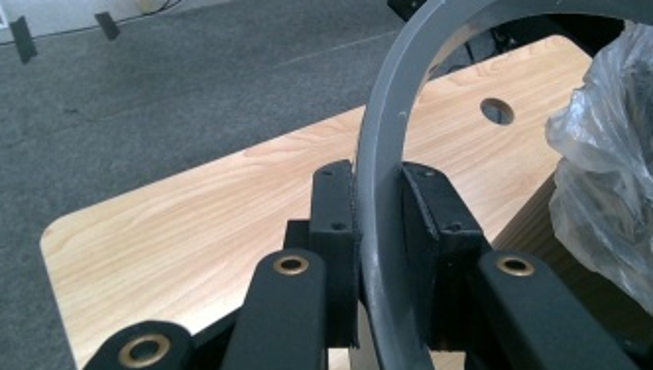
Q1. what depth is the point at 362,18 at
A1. 171.4 centimeters.

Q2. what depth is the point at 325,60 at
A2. 154.6 centimeters.

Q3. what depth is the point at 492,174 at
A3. 51.8 centimeters.

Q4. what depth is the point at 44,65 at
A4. 134.3 centimeters.

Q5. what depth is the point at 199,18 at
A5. 157.1 centimeters.

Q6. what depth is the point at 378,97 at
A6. 10.9 centimeters.

